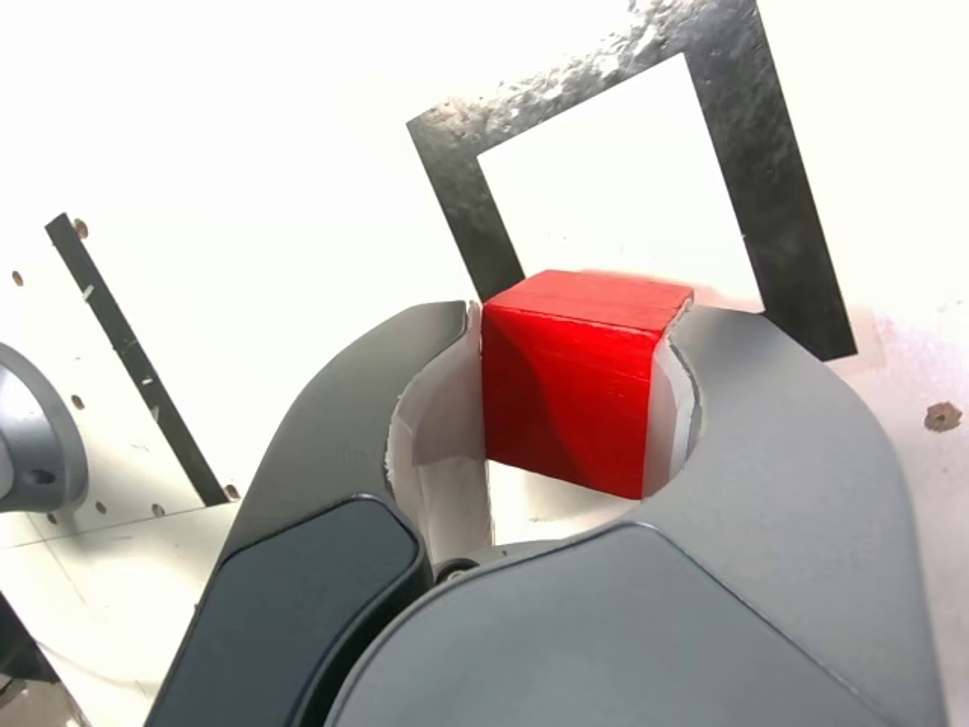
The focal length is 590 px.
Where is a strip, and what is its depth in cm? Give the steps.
Location: (129, 356)
Endpoints: (54, 219), (216, 503)
Span in the image = √((216 - 54)² + (503 - 219)²) = 327 px
Actual span ≈ 15.0 cm
Depth = focal length × actual span / span in the image = 590 × 15.0 / 327 = 27.1 cm
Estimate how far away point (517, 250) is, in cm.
18.1
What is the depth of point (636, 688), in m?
0.05
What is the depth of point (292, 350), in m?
0.23
